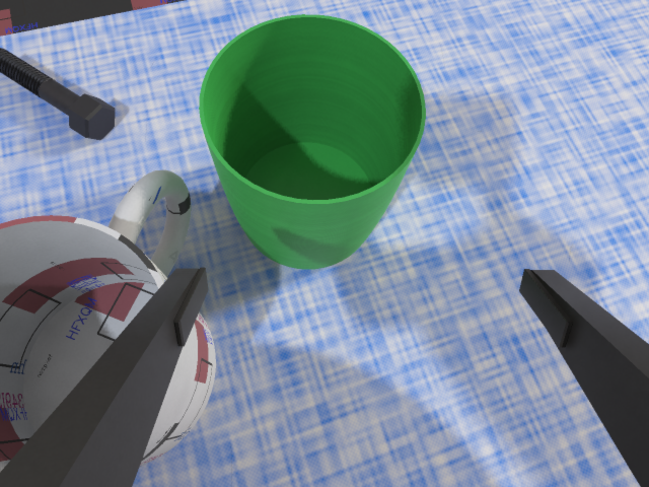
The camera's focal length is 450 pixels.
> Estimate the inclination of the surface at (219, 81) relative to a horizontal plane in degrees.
90
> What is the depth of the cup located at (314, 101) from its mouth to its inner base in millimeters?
78
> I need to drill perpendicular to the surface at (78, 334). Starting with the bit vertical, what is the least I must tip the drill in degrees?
0
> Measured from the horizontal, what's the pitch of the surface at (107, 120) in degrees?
90
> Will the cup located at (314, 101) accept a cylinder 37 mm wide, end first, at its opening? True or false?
True
